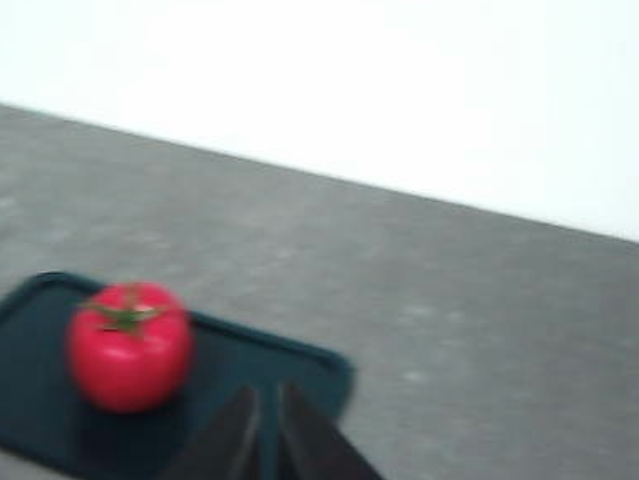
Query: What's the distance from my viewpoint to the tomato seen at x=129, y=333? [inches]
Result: Approximately 17.8 inches
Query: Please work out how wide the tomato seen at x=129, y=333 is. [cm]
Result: Approximately 7.5 centimeters
